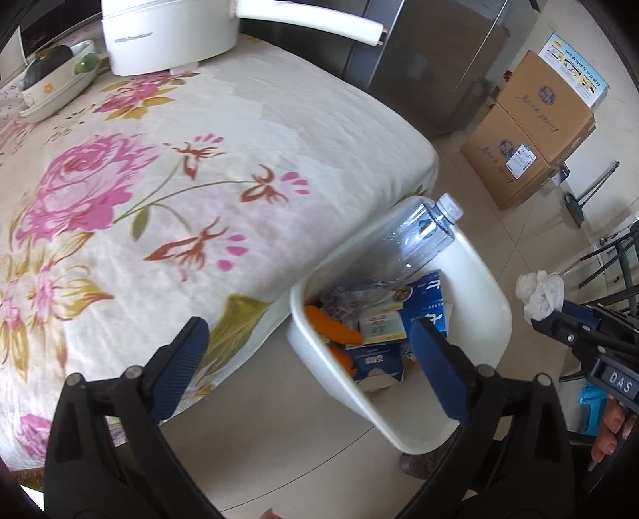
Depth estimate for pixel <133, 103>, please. 19.5 centimeters.
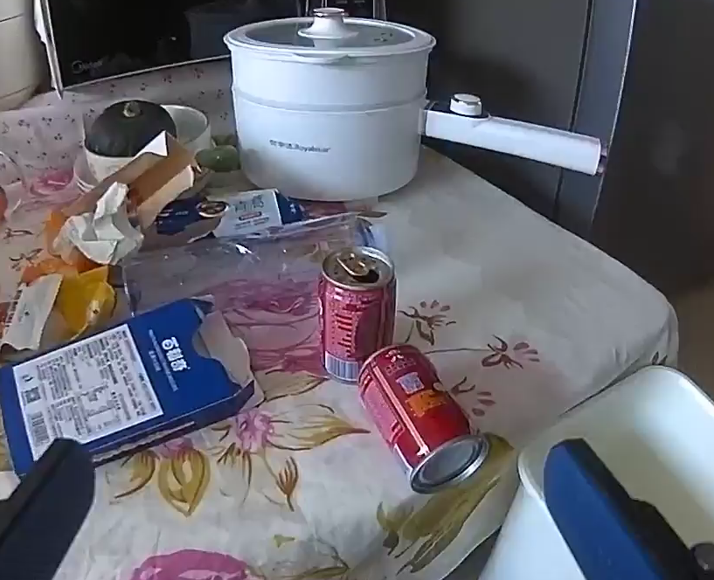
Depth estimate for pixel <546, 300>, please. 46.6 centimeters.
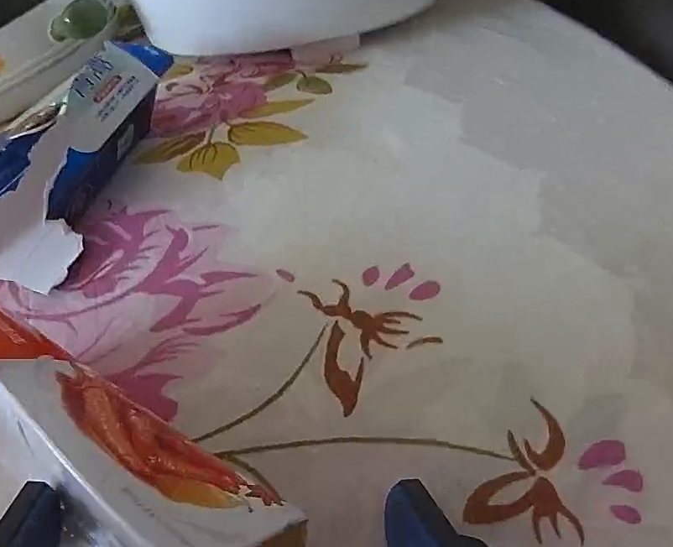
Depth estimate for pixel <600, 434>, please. 12.4 centimeters.
